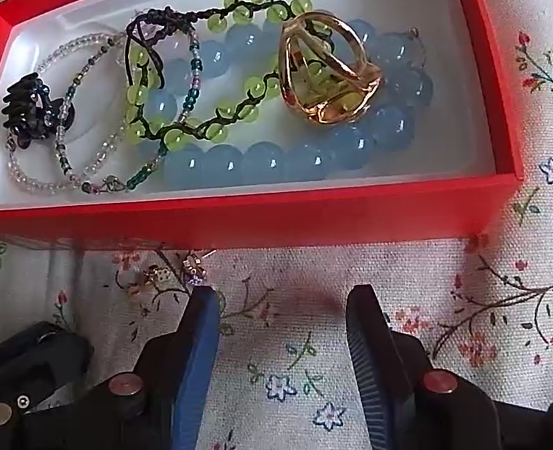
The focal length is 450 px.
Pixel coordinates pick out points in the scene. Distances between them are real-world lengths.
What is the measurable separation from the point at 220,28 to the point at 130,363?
116 mm

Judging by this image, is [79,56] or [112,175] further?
[79,56]

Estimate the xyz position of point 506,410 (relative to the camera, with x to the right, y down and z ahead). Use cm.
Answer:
(4.4, 3.7, 7.3)

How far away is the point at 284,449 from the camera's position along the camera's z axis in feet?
0.426

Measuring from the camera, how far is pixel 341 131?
0.107m

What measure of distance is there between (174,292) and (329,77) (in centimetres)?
9.1

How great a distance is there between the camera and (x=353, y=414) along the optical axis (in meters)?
0.129

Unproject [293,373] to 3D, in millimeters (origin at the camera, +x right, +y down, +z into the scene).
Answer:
(5, 47, 136)

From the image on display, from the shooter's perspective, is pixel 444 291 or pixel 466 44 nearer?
pixel 466 44

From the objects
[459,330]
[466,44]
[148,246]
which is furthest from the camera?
[148,246]

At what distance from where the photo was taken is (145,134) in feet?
0.379

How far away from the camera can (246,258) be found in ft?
0.499

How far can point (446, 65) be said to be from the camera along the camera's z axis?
0.342ft

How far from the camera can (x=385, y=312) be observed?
134mm

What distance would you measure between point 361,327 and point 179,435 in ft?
0.166

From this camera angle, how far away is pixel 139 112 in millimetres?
116

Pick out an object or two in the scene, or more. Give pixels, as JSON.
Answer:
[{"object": "green bead bracelet", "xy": [242, 111]}, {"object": "gold ring", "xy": [328, 75]}, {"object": "pale blue bead bracelet", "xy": [271, 154]}]

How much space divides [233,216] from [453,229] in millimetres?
64
